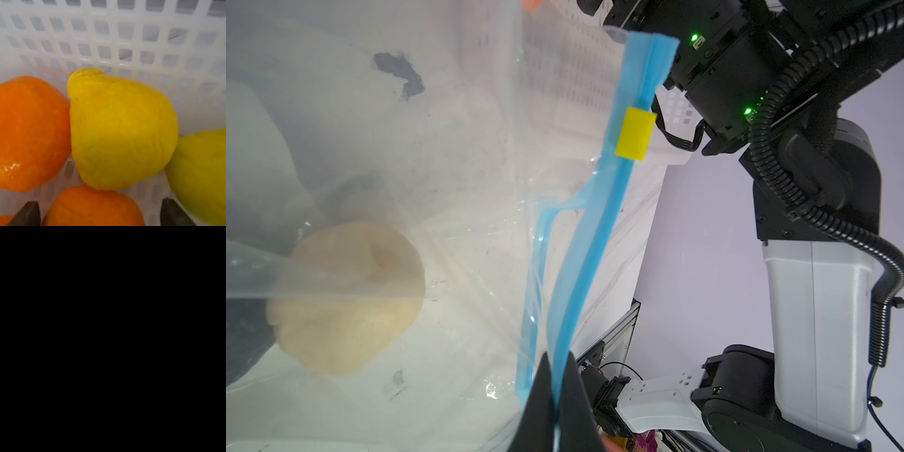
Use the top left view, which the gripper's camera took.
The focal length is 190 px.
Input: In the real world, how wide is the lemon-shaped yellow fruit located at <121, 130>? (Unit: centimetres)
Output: 4.8 cm
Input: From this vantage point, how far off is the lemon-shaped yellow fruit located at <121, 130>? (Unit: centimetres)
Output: 8.0 cm
